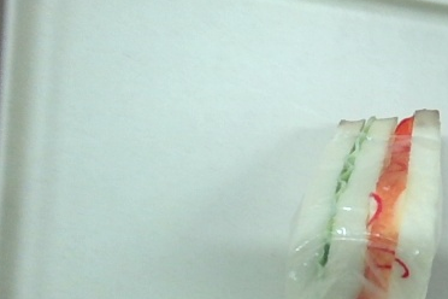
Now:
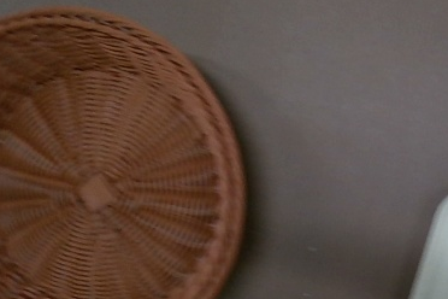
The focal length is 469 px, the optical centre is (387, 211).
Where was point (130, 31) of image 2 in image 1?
out of view
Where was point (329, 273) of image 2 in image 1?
out of view
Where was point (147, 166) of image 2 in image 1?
out of view
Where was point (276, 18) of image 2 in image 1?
out of view
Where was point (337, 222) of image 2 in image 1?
out of view
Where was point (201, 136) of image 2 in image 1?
out of view
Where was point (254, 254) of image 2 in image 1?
out of view
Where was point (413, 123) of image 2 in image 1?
out of view
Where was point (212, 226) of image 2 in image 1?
out of view
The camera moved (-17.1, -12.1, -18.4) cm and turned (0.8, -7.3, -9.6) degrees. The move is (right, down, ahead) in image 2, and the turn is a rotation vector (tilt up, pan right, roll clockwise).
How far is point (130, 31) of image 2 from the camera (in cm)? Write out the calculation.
Match in image 1: out of view, so can't triangulate
Depth by eye ≈ 36.3 cm
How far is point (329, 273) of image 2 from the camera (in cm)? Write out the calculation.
Match in image 1: out of view, so can't triangulate
Depth by eye ≈ 42.8 cm
